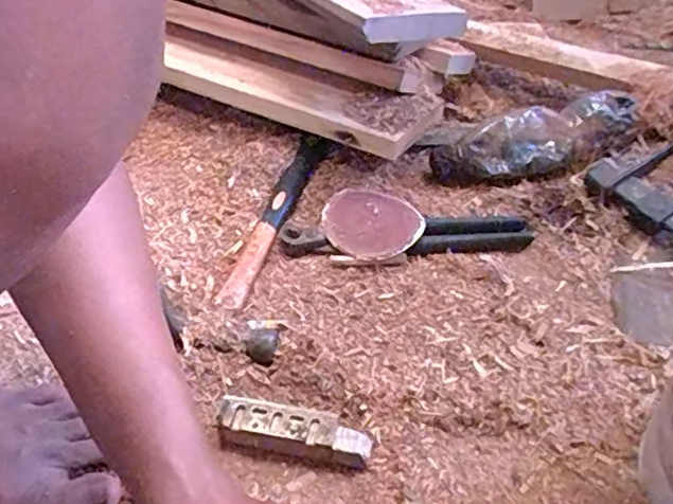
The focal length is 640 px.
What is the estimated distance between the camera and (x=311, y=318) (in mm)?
527

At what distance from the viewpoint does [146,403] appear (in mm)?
304

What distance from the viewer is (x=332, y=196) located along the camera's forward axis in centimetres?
62.3

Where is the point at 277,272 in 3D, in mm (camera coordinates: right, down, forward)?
(-53, 18, 569)

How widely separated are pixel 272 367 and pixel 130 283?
18.2cm

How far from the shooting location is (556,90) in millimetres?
789

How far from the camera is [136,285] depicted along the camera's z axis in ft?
1.097

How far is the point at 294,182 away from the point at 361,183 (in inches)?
2.73

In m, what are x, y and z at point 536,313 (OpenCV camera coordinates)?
(0.173, 0.054, 0.542)

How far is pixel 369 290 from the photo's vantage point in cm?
55.6

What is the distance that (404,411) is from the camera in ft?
1.537

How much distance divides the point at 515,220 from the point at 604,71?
9.70 inches

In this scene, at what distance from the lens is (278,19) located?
2.253 ft

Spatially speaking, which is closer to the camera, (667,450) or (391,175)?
(667,450)

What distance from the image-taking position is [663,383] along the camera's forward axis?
489 millimetres

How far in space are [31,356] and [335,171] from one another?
329mm

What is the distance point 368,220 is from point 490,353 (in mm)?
167

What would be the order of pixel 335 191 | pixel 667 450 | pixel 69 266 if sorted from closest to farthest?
pixel 69 266
pixel 667 450
pixel 335 191

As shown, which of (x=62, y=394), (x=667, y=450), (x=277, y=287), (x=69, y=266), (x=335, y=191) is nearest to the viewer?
(x=69, y=266)

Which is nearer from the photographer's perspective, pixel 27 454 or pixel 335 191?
pixel 27 454

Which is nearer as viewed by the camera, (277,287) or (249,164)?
(277,287)

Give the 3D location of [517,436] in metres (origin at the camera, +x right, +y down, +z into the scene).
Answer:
(0.133, 0.136, 0.460)

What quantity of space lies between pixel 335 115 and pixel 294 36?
0.372 ft
